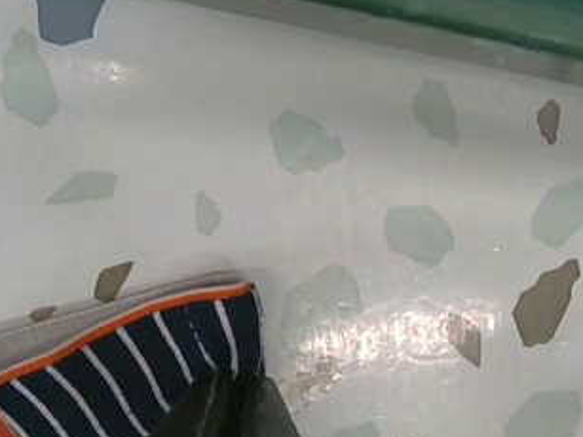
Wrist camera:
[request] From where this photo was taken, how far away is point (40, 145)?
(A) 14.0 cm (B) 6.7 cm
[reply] A
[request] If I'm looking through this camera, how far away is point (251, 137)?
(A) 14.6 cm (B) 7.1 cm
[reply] A
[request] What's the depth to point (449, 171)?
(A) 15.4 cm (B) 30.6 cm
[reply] A
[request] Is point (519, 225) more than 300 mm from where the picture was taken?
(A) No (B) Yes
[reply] A
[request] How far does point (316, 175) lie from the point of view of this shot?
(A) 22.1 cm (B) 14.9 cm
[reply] B
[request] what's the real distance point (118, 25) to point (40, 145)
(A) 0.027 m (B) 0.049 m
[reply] A
